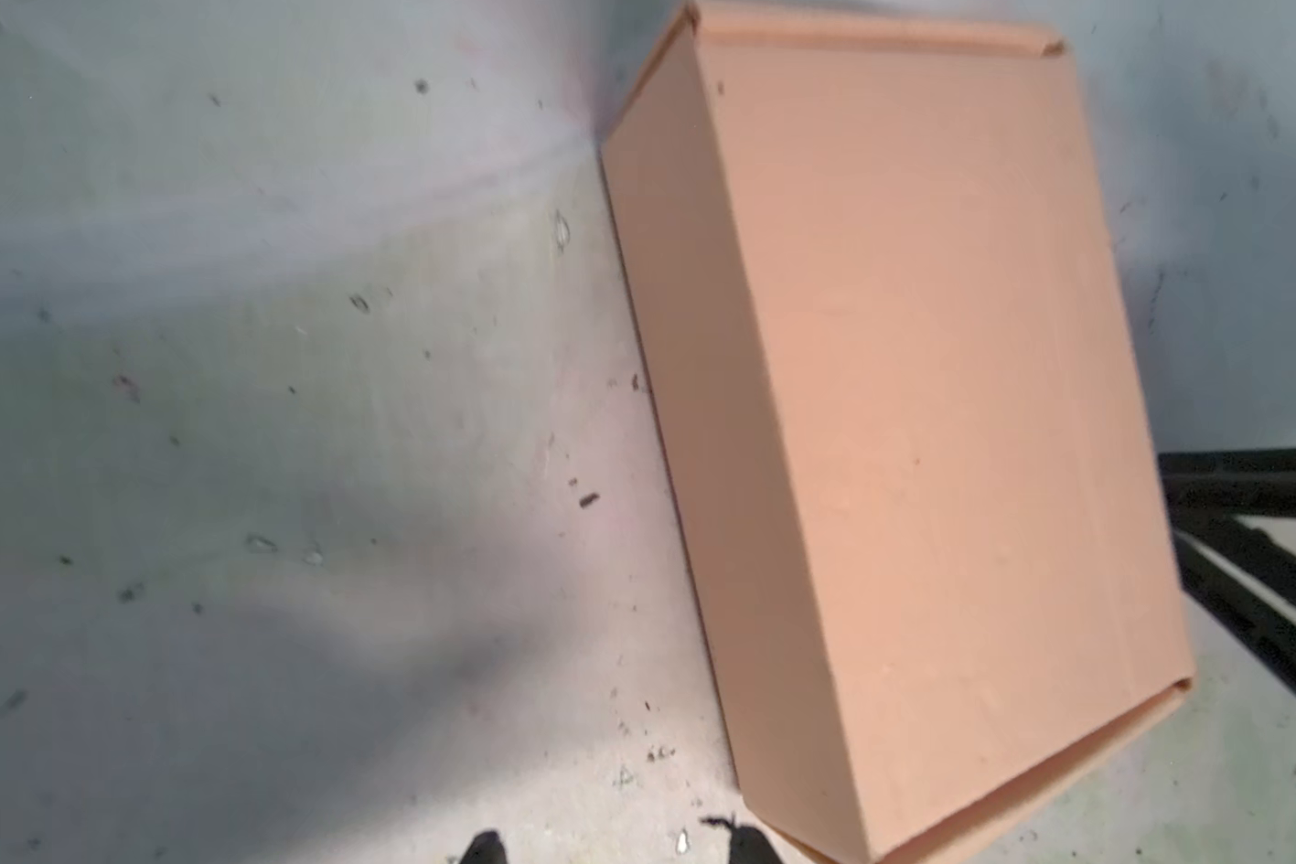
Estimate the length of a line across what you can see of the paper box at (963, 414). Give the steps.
Real size ≈ 11.5 cm
Endpoints: (668, 476), (1138, 379)
Size in the image = √((1138 - 668)² + (476 - 379)²) = 480 px
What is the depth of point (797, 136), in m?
0.115
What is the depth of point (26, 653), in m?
0.103
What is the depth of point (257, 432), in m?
0.118
